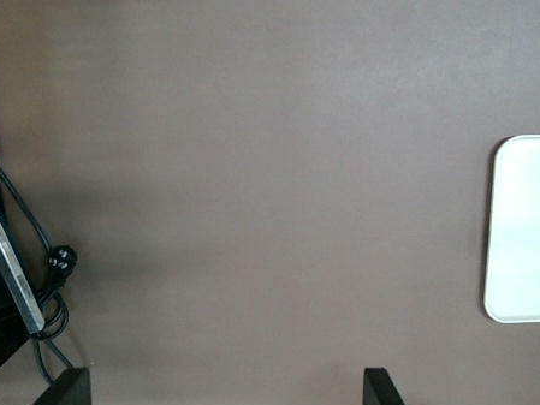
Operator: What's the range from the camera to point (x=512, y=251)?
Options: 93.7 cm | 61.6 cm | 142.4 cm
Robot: 61.6 cm
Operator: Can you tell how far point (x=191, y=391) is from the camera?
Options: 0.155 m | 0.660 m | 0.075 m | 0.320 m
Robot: 0.660 m
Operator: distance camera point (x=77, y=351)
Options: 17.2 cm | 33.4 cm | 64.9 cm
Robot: 64.9 cm
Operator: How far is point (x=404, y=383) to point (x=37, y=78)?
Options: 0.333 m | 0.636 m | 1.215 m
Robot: 0.636 m
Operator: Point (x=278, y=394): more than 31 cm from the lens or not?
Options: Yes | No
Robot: Yes
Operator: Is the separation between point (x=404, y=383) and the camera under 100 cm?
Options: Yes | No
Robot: Yes
